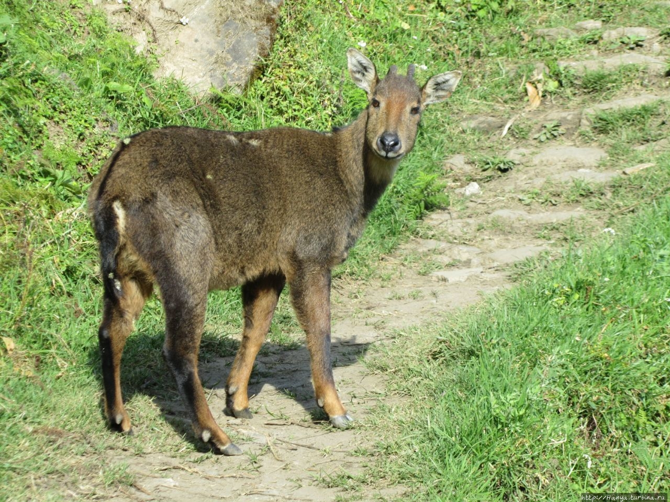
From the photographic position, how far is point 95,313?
12.6 m

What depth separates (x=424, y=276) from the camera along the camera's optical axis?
53.7 ft

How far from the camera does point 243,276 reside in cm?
1091

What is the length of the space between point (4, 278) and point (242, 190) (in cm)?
230

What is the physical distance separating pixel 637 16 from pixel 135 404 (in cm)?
1406

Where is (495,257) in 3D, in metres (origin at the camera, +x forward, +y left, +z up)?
(16.39, -1.79, -0.07)

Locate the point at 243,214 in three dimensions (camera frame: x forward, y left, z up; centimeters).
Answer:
(1066, 67, 27)

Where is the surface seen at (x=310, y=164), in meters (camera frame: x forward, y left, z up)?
(11.73, 0.19, 0.69)

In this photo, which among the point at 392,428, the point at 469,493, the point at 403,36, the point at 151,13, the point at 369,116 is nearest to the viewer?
the point at 469,493

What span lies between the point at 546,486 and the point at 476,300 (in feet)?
18.6

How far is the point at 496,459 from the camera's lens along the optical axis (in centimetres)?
903

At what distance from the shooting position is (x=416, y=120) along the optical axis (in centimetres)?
1255

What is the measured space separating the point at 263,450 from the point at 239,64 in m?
8.46

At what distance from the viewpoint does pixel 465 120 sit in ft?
70.4

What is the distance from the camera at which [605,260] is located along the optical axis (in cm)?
1222

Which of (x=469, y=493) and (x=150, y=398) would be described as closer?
(x=469, y=493)

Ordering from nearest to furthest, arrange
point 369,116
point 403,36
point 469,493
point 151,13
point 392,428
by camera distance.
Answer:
1. point 469,493
2. point 392,428
3. point 369,116
4. point 151,13
5. point 403,36

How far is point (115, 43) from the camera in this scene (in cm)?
1633

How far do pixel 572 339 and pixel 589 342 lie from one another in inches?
5.7

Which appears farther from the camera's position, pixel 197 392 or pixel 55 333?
pixel 55 333

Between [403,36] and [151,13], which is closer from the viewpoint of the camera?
[151,13]

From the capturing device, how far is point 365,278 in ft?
53.7

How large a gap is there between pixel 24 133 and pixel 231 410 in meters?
4.10
